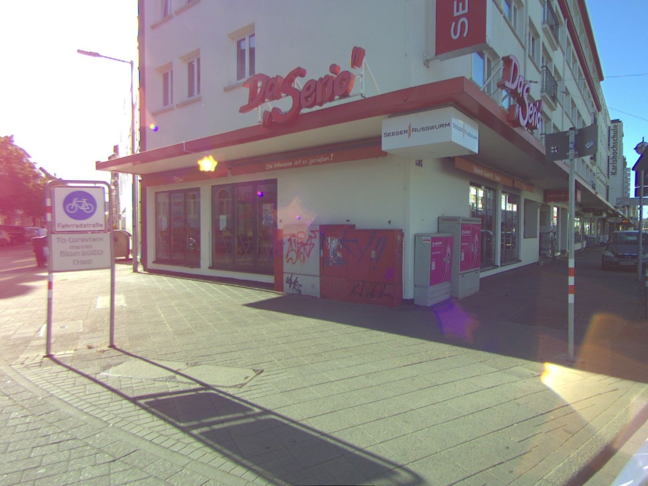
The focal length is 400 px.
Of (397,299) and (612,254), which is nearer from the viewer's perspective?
(397,299)

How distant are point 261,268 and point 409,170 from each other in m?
4.84

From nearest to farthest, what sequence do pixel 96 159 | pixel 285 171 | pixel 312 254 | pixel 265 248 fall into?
pixel 312 254 < pixel 285 171 < pixel 265 248 < pixel 96 159

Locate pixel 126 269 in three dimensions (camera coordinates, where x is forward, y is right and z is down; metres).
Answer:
(14.85, -7.15, 0.93)

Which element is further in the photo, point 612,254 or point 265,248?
point 612,254

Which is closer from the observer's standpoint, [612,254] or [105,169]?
[105,169]

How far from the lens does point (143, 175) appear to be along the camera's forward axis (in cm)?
1377

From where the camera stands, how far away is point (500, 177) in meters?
11.1

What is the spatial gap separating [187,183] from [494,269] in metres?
9.81

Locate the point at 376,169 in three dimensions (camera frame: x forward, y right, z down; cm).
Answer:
(828, 110, -147)

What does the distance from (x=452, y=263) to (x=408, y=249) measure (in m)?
1.29

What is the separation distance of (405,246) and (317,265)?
6.87ft

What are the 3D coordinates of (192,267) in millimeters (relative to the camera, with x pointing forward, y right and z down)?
(12617, -4068, 743)

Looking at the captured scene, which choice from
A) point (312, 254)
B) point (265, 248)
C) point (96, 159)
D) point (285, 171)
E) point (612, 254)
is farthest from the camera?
point (612, 254)

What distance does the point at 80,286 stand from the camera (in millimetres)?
10943

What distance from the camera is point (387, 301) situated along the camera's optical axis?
7.80 meters

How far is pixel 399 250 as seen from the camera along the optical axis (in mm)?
7738

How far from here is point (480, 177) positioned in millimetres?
10864

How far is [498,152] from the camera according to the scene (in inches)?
390

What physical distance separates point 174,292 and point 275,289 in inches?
92.5

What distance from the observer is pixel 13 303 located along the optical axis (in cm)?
871

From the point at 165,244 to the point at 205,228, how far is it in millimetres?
3123

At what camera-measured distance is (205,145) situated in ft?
30.8
